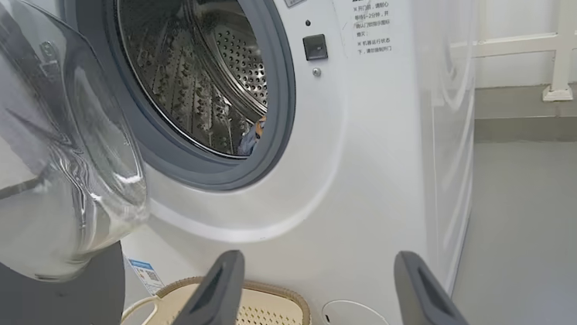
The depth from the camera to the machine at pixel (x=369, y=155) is 14.7in.
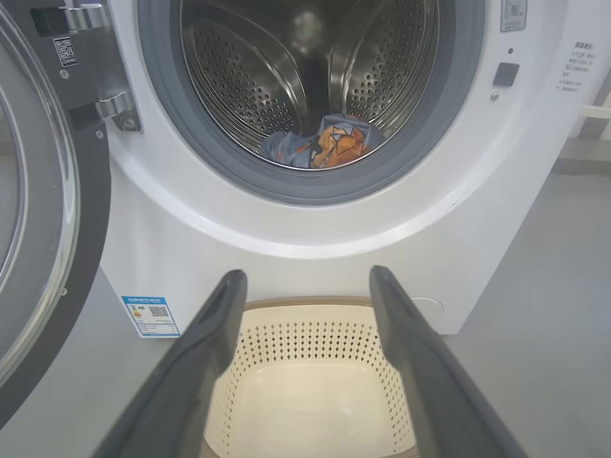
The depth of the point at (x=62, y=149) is 9.7in.
